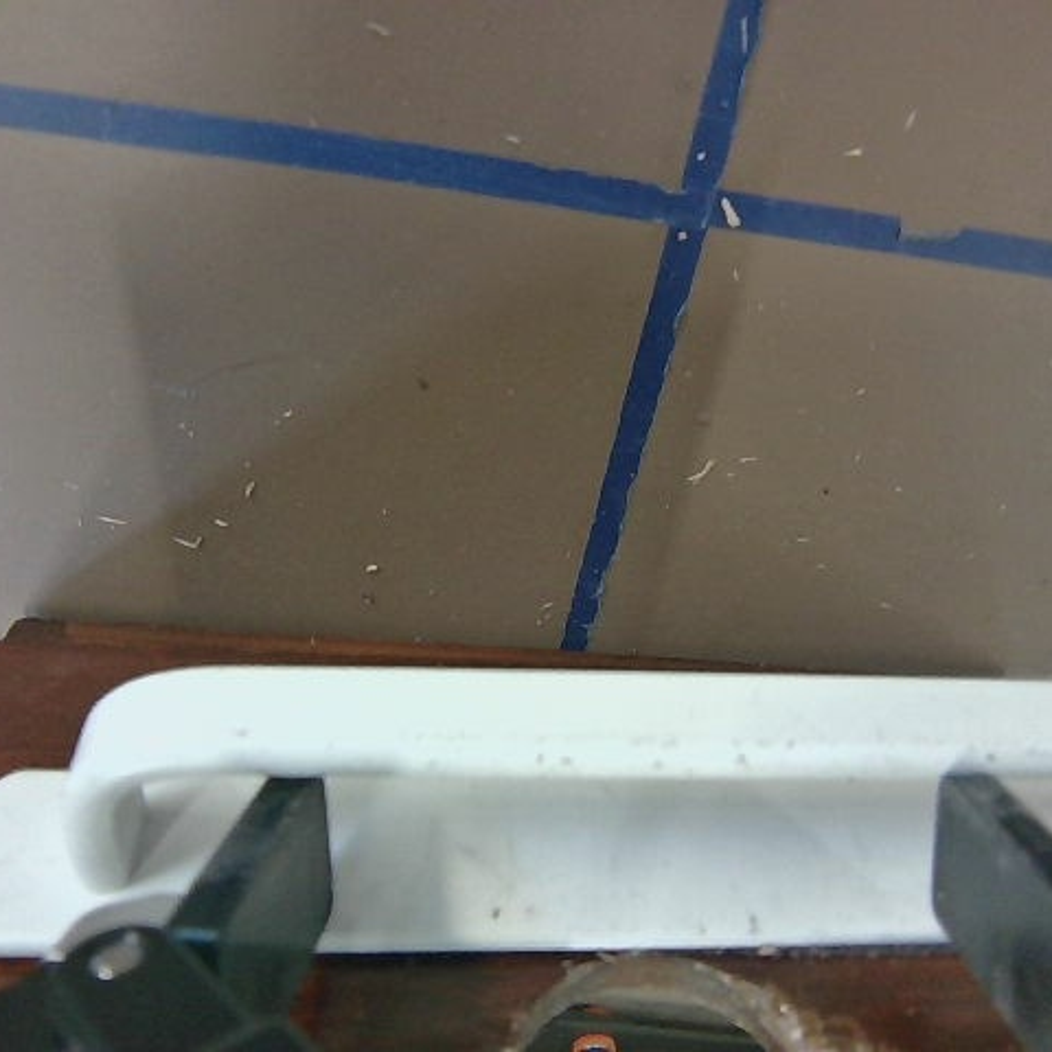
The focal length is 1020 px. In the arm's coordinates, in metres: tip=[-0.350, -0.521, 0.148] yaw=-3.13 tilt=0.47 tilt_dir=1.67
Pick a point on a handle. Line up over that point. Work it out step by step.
Handle: pixel (645, 735)
Going straight down, the gripper lands at: (577, 328)
Gap right in the image ≈ 0.001 m
Gap up in the image ≈ 0.023 m (measured in the arm's xy plane; from this camera angle, the point appears below the landing spot)
Image right, in the arm's axes = (cos(yaw), sin(yaw)) = (cos(-3.13), sin(-3.13)) = (-1.000, -0.012)
Image up, in the arm's axes = (-sin(yaw), cos(yaw)) = (0.012, -1.000)
Move = gap right · image right + gap up · image up = 0.001 · (-1.000, -0.012) + 0.023 · (0.012, -1.000) = (-0.001, -0.023) m
Target = tip + move = (-0.350, -0.521) + (-0.001, -0.023) = (-0.351, -0.544) m
Distance to move = √((-0.001)² + (-0.023)²) = 0.023 m
Lined up before the move (within 0.02 m)? 0.023 ≥ 0.02, so no
